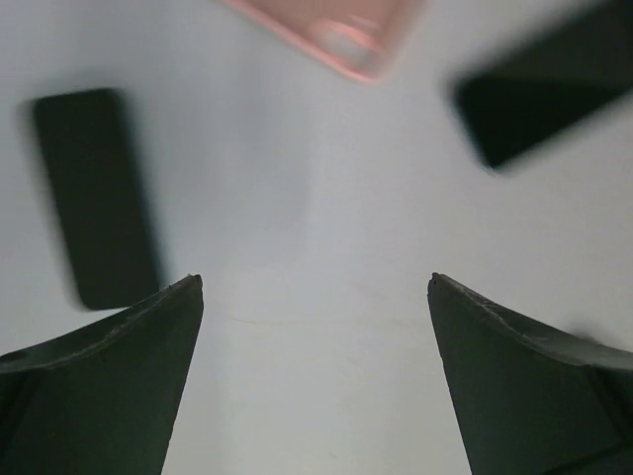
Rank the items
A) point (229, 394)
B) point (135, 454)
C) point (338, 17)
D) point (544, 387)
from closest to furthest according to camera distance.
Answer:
point (544, 387), point (135, 454), point (338, 17), point (229, 394)

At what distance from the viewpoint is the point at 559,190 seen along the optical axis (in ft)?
0.871

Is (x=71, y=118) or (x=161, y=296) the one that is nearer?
(x=161, y=296)

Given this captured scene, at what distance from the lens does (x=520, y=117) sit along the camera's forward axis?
0.251 m

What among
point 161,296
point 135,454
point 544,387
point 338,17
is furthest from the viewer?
point 338,17

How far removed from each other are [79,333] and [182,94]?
203mm

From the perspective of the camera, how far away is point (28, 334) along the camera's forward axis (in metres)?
0.279

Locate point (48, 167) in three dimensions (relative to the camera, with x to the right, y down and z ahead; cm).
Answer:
(-18.2, -4.9, 25.7)

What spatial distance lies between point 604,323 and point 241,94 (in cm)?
30.7

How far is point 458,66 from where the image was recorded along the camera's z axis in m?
0.250

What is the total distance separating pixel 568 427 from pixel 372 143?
0.704 ft

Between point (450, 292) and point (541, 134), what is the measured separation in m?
0.184

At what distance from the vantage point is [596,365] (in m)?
0.065

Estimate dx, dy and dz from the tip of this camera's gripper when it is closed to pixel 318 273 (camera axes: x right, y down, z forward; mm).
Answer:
(1, 6, 124)

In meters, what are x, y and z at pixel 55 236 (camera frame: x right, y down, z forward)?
(-0.185, -0.003, 0.268)

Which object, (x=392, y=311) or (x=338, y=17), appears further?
(x=392, y=311)

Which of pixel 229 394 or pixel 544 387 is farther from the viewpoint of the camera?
pixel 229 394

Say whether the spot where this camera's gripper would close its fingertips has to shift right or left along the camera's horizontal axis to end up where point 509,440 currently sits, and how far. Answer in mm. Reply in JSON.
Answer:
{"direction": "right", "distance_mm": 46}

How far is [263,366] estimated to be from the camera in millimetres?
286

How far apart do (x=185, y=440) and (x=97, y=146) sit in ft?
0.738

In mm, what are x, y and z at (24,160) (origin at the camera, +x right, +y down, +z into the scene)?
(-200, -54, 259)

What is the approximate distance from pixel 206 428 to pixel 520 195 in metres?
0.288

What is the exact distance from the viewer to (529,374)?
0.261 ft

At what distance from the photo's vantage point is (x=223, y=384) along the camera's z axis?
0.945 feet

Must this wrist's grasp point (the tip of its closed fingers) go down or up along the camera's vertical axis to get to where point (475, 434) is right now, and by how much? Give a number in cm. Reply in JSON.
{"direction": "down", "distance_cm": 3.7}

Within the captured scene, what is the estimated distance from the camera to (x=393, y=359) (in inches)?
11.28

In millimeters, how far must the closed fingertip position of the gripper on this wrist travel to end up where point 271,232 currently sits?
125
